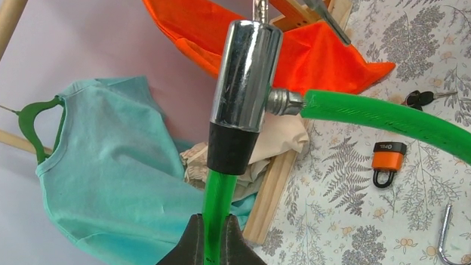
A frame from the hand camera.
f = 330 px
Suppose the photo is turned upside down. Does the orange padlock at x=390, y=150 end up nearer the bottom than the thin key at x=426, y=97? No
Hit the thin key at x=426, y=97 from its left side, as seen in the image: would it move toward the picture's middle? No
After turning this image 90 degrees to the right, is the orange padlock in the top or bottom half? Bottom
